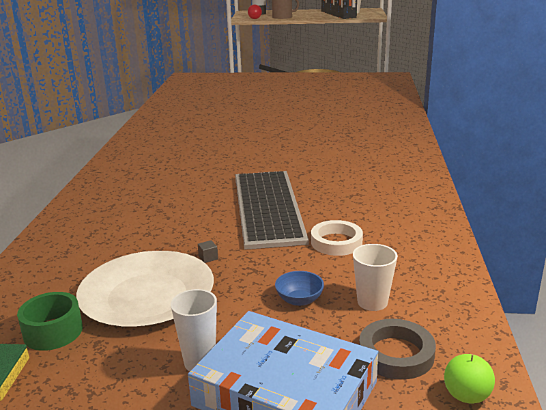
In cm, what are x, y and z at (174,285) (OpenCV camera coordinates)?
(-17.9, 14.7, 113.2)

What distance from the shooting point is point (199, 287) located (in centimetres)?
110.9

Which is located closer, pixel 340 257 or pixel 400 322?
pixel 400 322

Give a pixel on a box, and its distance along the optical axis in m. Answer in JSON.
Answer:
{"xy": [282, 370], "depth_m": 0.842}

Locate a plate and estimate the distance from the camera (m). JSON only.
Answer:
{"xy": [140, 287], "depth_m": 1.131}

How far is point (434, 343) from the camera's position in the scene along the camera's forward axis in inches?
36.89

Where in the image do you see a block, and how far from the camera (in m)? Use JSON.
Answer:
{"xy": [207, 251], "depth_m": 1.201}

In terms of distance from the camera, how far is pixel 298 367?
0.846 m

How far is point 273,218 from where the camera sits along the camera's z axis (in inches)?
52.49

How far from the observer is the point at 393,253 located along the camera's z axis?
3.427 feet

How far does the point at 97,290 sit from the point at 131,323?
0.137 m

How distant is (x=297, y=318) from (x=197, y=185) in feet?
1.960

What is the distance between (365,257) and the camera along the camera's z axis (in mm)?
1072

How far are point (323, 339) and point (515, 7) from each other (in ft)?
4.539

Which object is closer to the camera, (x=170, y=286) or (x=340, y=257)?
(x=170, y=286)

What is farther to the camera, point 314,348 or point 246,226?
point 246,226

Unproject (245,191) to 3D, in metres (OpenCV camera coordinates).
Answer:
(-0.065, -0.031, 1.459)

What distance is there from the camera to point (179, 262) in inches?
46.59

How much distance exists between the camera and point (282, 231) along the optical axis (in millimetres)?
1280

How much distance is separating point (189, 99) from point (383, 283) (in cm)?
137.4
